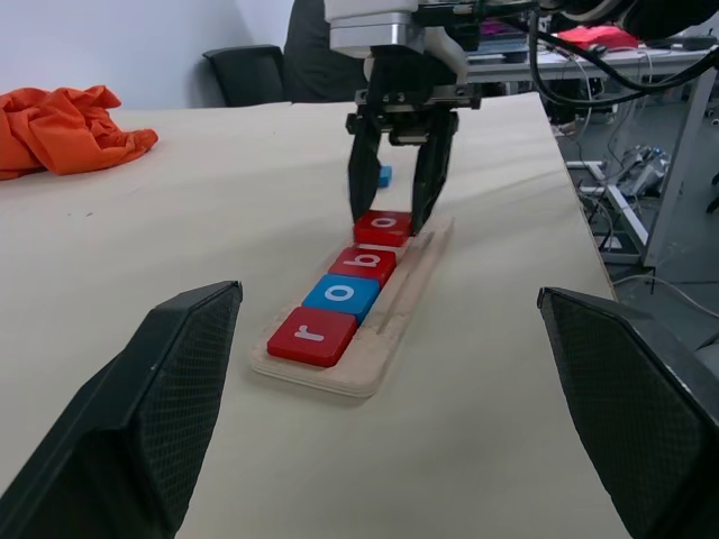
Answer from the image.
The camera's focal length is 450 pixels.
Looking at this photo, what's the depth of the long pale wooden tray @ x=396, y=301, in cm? Around 20.6 cm.
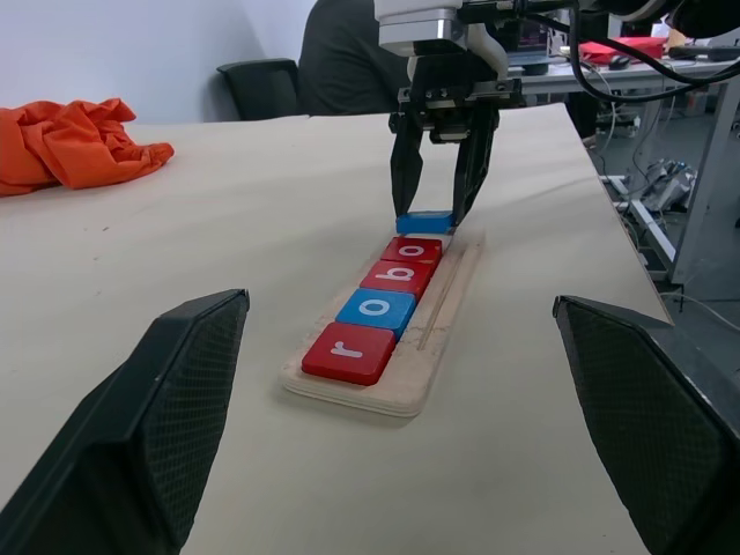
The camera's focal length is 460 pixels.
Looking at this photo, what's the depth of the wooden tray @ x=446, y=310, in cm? Around 20.2 cm.
